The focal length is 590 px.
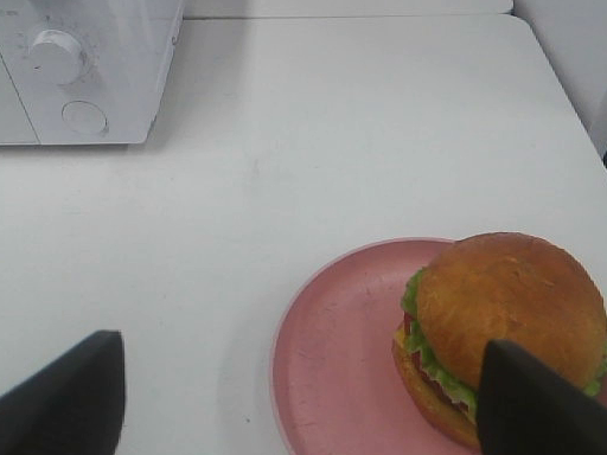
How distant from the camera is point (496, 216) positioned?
18.36 inches

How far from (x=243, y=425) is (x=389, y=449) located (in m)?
0.088

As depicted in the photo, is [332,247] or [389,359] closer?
[389,359]

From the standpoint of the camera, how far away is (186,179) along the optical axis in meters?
0.512

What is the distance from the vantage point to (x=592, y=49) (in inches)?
22.10

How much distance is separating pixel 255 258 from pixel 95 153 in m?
0.200

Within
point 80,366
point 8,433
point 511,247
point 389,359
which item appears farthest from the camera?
point 389,359

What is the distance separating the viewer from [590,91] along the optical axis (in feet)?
1.865

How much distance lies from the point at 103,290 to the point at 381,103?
307 millimetres

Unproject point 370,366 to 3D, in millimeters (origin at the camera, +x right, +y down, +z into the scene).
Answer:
(42, 87, 370)

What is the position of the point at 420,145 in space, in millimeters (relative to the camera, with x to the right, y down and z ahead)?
(104, -74, 527)

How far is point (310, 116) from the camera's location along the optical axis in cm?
56.1

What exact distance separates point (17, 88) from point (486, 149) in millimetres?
391

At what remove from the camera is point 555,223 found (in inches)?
18.09

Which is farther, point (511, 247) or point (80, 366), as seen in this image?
point (511, 247)

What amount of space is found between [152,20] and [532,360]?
0.511 metres

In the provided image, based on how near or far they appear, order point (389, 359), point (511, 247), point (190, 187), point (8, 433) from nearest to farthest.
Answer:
point (8, 433)
point (511, 247)
point (389, 359)
point (190, 187)

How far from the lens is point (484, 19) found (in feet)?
2.161

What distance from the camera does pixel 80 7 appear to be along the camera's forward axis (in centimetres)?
42.6

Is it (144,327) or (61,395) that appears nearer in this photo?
(61,395)

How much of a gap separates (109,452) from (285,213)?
0.380 meters

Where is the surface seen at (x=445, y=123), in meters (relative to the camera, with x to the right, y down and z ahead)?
(0.130, -0.095, 0.544)

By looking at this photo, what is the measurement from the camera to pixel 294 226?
0.467 m
